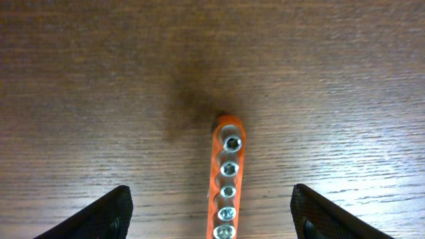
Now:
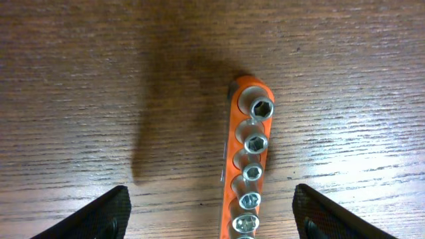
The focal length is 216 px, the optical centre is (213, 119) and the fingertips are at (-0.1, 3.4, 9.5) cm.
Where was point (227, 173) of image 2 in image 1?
[210, 191]
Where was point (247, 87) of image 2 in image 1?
[224, 125]
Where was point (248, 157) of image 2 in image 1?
[225, 179]
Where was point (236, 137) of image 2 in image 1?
[217, 163]
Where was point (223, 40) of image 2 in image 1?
[208, 89]
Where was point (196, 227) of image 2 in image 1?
[188, 236]
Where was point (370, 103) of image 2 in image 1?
[328, 137]
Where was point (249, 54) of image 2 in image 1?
[228, 98]
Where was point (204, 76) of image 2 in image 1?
[194, 114]
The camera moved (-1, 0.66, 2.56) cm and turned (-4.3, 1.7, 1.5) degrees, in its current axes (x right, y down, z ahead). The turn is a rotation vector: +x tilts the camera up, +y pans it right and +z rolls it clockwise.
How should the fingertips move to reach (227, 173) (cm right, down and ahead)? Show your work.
In image 1: (210, 191)
Lens distortion: small
Corrected for the turn = (210, 191) rotated by (4.3, -1.7, -1.5) degrees = (205, 174)
Shift in x = 205 − 227 = -22 px
Pixels from centre = 205 − 213 = -8 px
Depth = (focal length × move right − pixels from centre × move ahead) / shift = (216 × (-1) − (-8) × 2.56) / (-22) = (-216 − (-20.48)) / (-22) = -195.52 / (-22) = 8.9 cm
Right of the camera = (x − centre x) × depth / focal length = (227 − 213) × 8.9 / 216 = 0.6 cm
Down from the camera = (y − centre y) × depth / focal length = (173 − 119) × 8.9 / 216 = 2.2 cm
From the fingertips = (right, down, depth) − fingertips = (0.6, 2.2, 8.9) − (-0.1, 3.4, 9.5) = (0.7, -1.2, -0.6) cm
Between the fingers? maybe
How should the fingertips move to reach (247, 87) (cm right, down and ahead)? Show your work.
In image 1: (224, 125)
Lens distortion: small
Corrected for the turn = (224, 125) rotated by (4.3, -1.7, -1.5) degrees = (218, 109)
Shift in x = 218 − 247 = -29 px
Pixels from centre = 218 − 213 = 5 px
Depth = (focal length × move right − pixels from centre × move ahead) / shift = (216 × (-1) − 5 × 2.56) / (-29) = (-216 − 12.8) / (-29) = -228.8 / (-29) = 7.9 cm
Right of the camera = (x − centre x) × depth / focal length = (247 − 213) × 7.9 / 216 = 1.2 cm
Down from the camera = (y − centre y) × depth / focal length = (87 − 119) × 7.9 / 216 = -1.2 cm
From the fingertips = (right, down, depth) − fingertips = (1.2, -1.2, 7.9) − (-0.1, 3.4, 9.5) = (1.3, -4.6, -1.6) cm
Between the fingers? no
